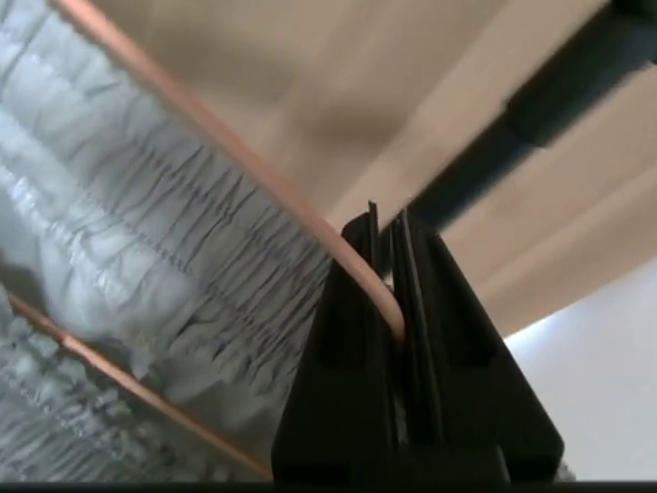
depth of the spot at (646, 345)
[cm] Number only.
75.2
farther from camera: the spot at (487, 291) than the spot at (414, 115)?
Yes
Along the viewing direction, how far away is the spot at (486, 93)? [cm] Number only.
58.2
What distance is the spot at (541, 304) from the camera at? [cm] Number only.
90.9
In three-dimensional space, how far apart are the spot at (414, 115) and the spot at (486, 93)? [cm] Number only.
10.0
At what distance from the camera does the spot at (572, 260) appear? [cm] Number only.
81.2
How far from the camera would you say the spot at (574, 225) is? [cm] Number only.
74.2
